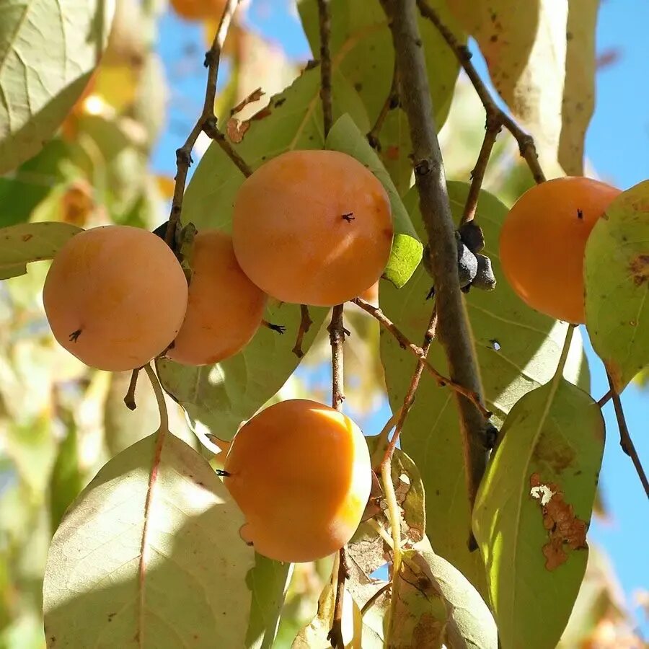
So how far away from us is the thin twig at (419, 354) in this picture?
0.35 m

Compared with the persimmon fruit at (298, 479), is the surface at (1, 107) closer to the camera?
No

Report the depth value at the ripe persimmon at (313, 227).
0.31 m

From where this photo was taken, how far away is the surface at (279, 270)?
0.31 m

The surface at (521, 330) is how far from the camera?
0.41 m

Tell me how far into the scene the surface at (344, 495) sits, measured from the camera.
0.33 m

